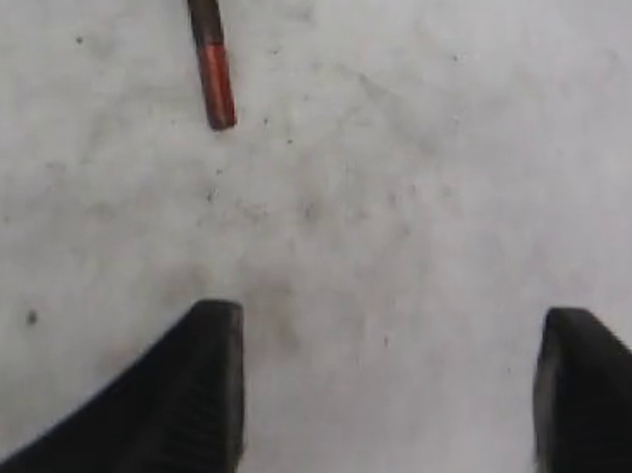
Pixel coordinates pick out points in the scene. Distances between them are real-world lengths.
* **Euclidean the spot at column 162, row 193–the spot at column 379, row 73:** 9.6 cm
* **d(the spot at column 193, row 30, the spot at column 269, row 274):** 8.4 cm
* **the spot at column 229, row 133 observed depth:** 28.4 cm
